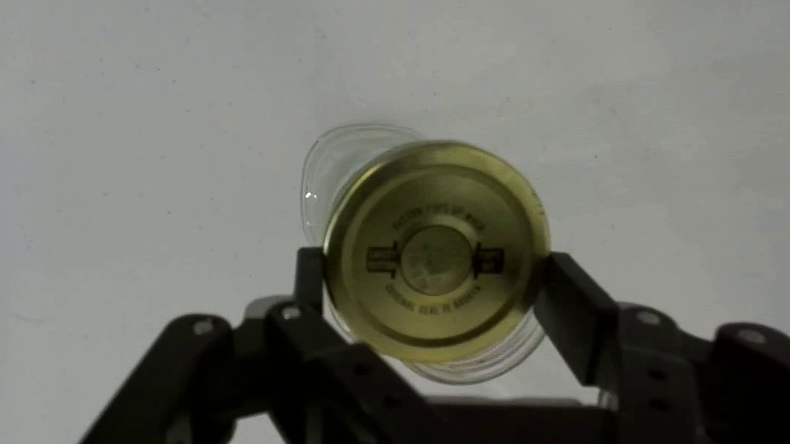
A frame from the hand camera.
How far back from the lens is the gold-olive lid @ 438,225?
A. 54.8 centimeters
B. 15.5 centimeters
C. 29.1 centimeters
B. 15.5 centimeters
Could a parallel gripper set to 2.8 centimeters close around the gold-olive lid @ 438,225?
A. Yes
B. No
B. No
